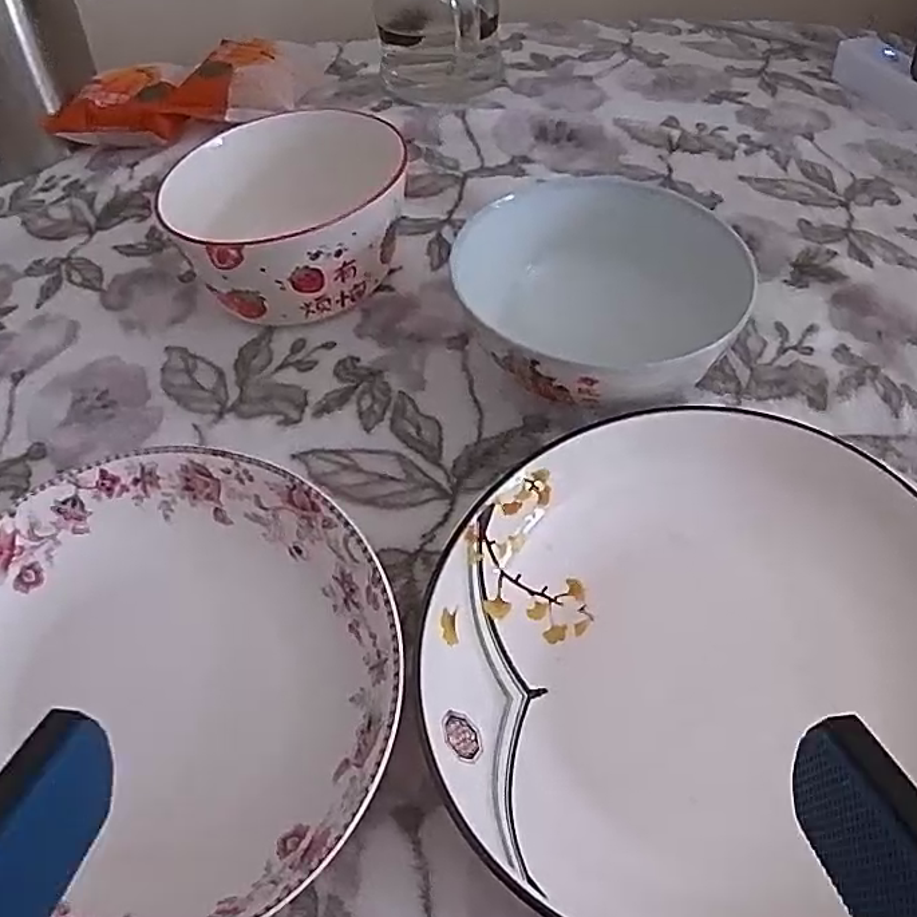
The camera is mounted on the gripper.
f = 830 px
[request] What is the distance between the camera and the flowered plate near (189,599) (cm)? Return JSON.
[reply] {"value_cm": 28.0}
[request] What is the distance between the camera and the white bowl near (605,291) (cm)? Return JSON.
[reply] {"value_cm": 33.1}
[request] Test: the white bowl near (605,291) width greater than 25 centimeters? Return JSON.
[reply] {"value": false}
